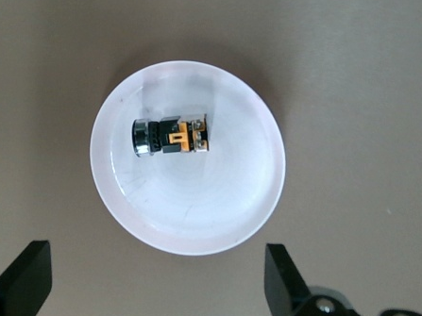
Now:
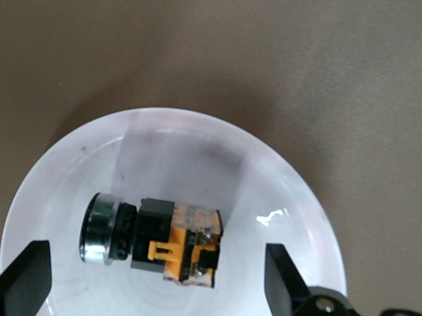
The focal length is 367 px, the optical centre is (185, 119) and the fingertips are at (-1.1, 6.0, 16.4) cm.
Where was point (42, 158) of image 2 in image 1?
[99, 113]
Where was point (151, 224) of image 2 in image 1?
[168, 126]
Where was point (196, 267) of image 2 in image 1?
[197, 142]
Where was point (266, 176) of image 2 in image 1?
[227, 87]
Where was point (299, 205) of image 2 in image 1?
[248, 97]
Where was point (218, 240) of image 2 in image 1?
[205, 124]
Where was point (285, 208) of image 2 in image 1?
[241, 101]
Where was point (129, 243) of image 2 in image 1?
[159, 139]
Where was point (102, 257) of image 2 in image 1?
[147, 150]
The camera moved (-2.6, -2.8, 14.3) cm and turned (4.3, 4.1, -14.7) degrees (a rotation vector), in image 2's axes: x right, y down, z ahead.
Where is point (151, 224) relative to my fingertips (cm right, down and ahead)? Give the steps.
In image 1: (168, 126)
Lens distortion: small
With the camera's turn undone = (168, 126) rotated by (-4.3, -4.1, 14.7) degrees = (137, 146)
Parallax in y = 146 - 224 = -78 px
Pixels from centre = 146 - 119 = 27 px
Depth = (focal length * move down - pixels from centre * move ahead) / parallax = (367 * (-2.8) - 27 * 14.3) / (-78) = (-1027.6 - 386.1) / (-78) = -1413.7 / (-78) = 18.1 cm
Right of the camera = (x - centre x) * depth / focal length = (151 - 185) * 18.1 / 367 = -1.7 cm
Down from the camera = (y - centre y) * depth / focal length = (224 - 119) * 18.1 / 367 = 5.2 cm
From the fingertips = (right, down, depth) - fingertips = (-1.7, 5.2, 18.1) - (-1.1, 6.0, 16.4) = (-0.6, -0.8, 1.7) cm
Between the fingers? no
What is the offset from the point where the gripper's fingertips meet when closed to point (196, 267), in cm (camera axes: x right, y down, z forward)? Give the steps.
In image 1: (197, 142)
Lens distortion: small
With the camera's turn undone = (197, 142) rotated by (-4.3, -4.1, 14.7) degrees = (161, 169)
Parallax in y = 169 - 267 = -98 px
Pixels from centre = 169 - 119 = 50 px
Depth = (focal length * move down - pixels from centre * move ahead) / parallax = (367 * (-2.8) - 50 * 14.3) / (-98) = (-1027.6 - 715) / (-98) = -1742.6 / (-98) = 17.8 cm
Right of the camera = (x - centre x) * depth / focal length = (196 - 185) * 17.8 / 367 = 0.5 cm
Down from the camera = (y - centre y) * depth / focal length = (267 - 119) * 17.8 / 367 = 7.2 cm
From the fingertips = (right, down, depth) - fingertips = (0.5, 7.2, 17.8) - (-1.1, 6.0, 16.4) = (1.6, 1.2, 1.4) cm
Between the fingers? maybe
